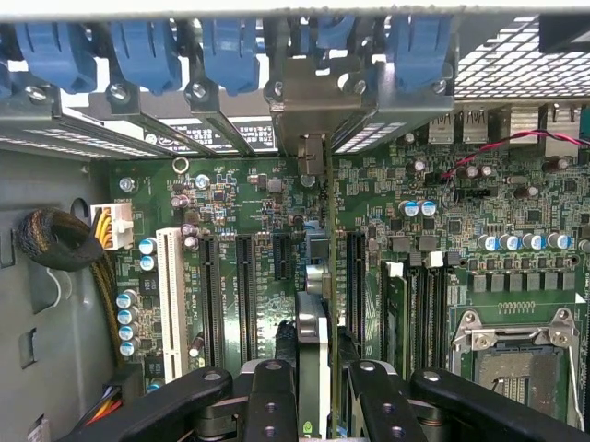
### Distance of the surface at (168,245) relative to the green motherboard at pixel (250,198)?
5.0 centimetres

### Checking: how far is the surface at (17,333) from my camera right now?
14.2 centimetres

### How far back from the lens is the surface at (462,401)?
9.0 centimetres

